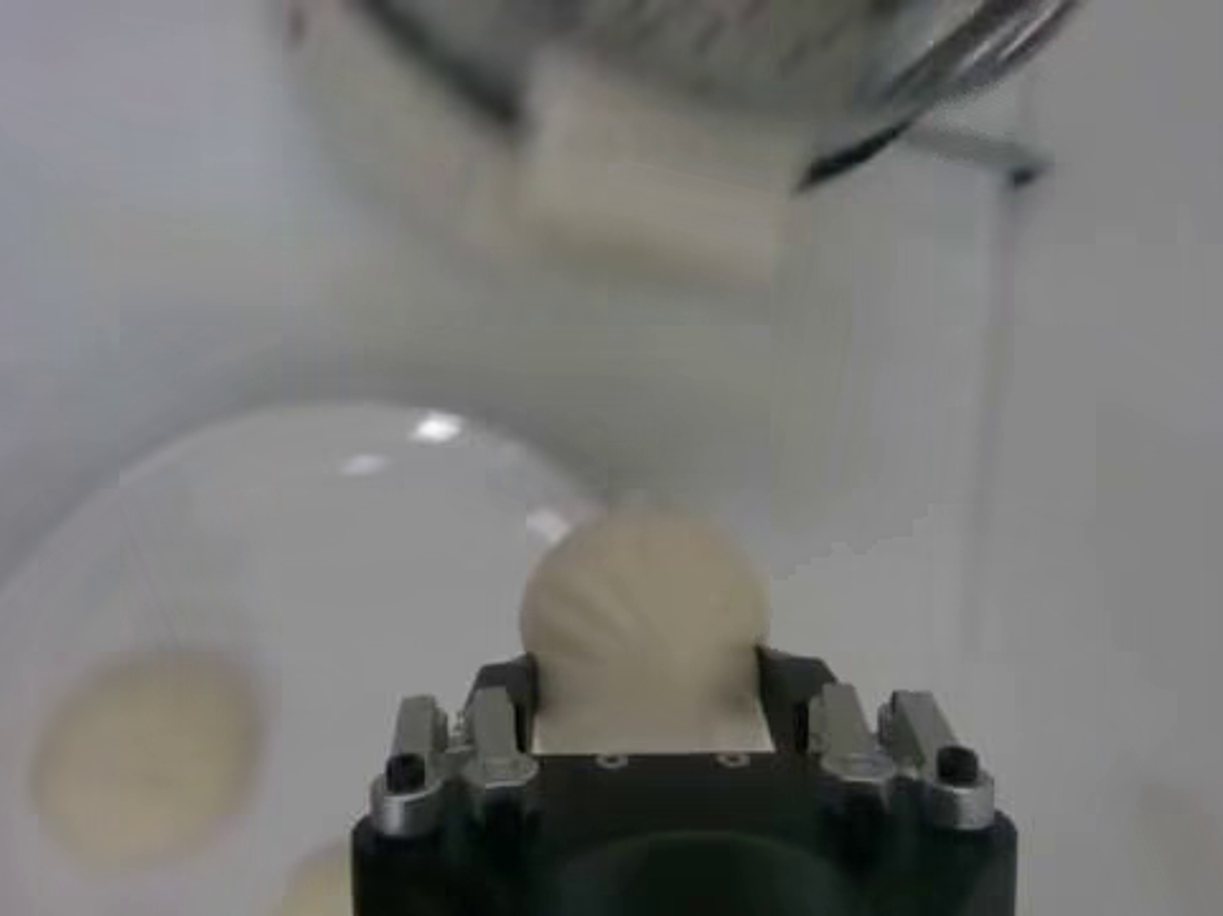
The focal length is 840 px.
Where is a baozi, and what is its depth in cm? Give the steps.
Position in the image: (642, 619)
Opposite edges: (522, 629), (766, 629)
Size in pixels = 766 − 522 = 244 px
True size ≈ 6.6 cm
Depth = focal length × true size ÷ size in pixels = 840 × 6.6 ÷ 244 = 22.7 cm
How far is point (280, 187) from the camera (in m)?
0.381
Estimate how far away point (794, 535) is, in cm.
47.3
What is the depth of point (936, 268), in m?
0.511
